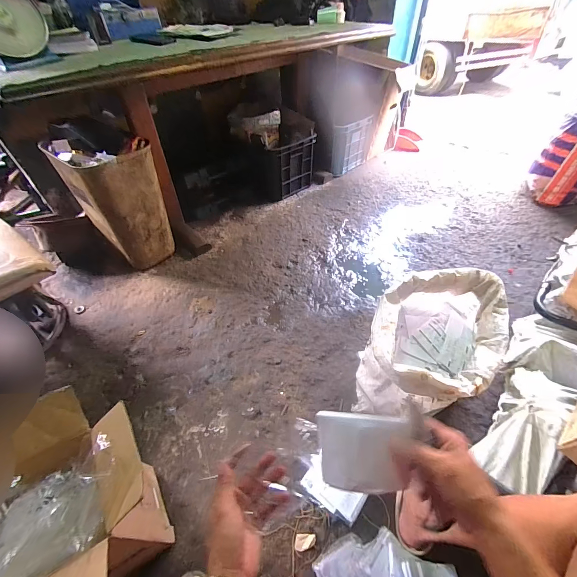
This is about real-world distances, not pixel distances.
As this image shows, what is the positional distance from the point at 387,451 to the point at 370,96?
1.895 meters

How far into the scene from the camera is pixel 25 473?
49.6cm

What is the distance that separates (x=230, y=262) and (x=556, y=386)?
119.9cm

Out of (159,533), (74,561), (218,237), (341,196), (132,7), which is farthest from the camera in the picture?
(341,196)

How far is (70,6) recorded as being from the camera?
3.244 feet

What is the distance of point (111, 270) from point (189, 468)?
0.931 meters

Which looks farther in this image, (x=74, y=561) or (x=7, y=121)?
(x=7, y=121)

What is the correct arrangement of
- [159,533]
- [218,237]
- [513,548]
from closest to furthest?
1. [513,548]
2. [159,533]
3. [218,237]

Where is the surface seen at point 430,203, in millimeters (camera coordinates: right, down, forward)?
(822, -493, 1700)

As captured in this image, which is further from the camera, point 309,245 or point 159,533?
point 309,245

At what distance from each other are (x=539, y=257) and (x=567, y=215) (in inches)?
18.27

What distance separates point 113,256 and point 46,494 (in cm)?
103.6

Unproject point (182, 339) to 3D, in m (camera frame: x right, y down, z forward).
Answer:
(-0.394, 0.190, 1.096)

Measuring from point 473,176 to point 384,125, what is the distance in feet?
2.145

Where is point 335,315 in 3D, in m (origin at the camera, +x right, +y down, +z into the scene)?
(0.189, 0.109, 1.172)

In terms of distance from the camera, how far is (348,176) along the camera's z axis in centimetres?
192.7

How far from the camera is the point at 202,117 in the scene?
60.83 inches

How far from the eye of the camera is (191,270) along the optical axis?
1349 mm

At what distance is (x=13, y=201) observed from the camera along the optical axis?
1.620 meters

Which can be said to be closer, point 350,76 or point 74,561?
point 74,561

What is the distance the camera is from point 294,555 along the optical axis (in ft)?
2.122

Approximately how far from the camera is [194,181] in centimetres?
150.8

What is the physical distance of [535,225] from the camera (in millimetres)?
1499
